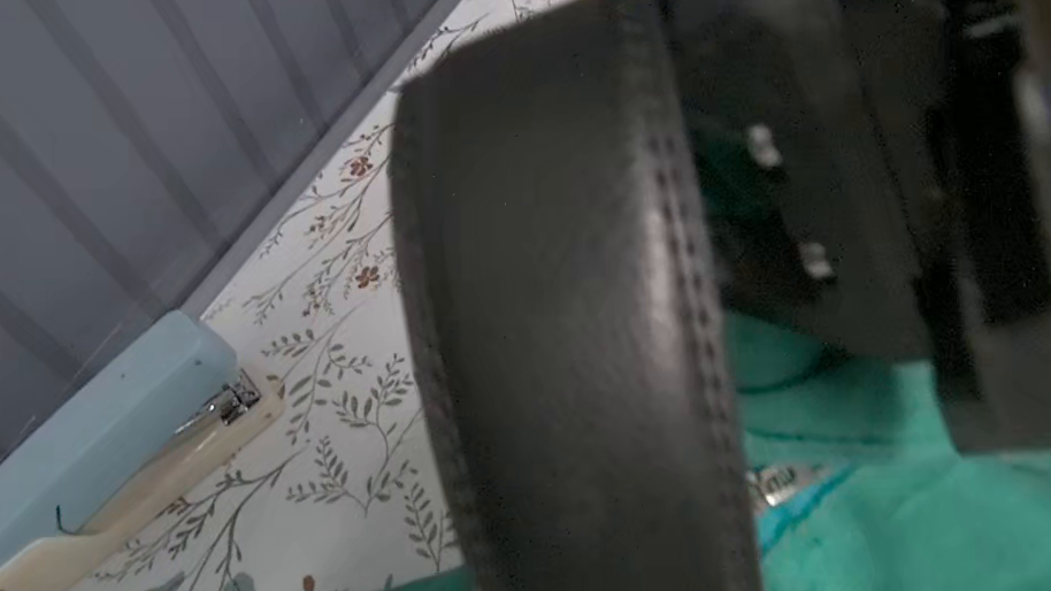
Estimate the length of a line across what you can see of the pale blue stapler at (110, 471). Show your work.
True span: about 6.4 cm
Edges: (59, 409), (150, 519)
Apparent span = sqrt((150 - 59)^2 + (519 - 409)^2) = 143 px
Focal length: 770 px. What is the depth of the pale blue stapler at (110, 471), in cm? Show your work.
Distance = focal length * true span / apparent span = 770 * 6.4 / 143 = 34.5 cm
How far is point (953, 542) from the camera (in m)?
0.152
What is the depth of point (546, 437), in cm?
8.2
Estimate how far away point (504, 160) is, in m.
0.083
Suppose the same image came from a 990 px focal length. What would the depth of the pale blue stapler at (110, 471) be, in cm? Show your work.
Distance = focal length * true span / apparent span = 990 * 6.4 / 143 = 44.3 cm
